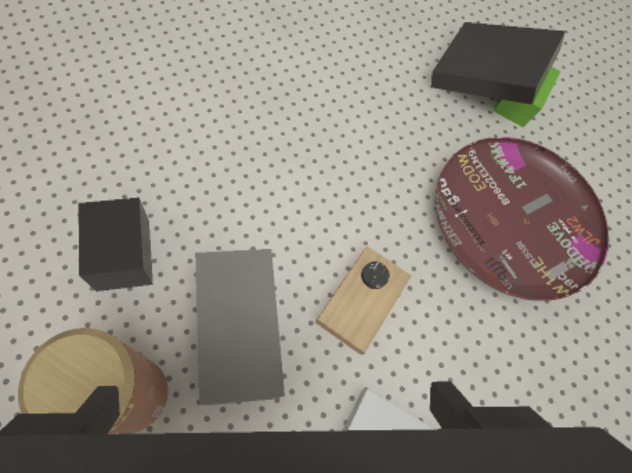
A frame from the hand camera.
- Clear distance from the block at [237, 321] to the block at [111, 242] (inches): 1.5
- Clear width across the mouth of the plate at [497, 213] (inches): 6.3
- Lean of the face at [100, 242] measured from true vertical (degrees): 90
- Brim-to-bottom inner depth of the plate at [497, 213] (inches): 0.5
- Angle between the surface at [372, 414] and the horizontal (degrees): 0
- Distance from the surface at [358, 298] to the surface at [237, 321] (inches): 4.6
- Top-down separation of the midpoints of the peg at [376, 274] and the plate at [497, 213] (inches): 6.1
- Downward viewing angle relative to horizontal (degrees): 66
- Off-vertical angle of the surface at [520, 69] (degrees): 65
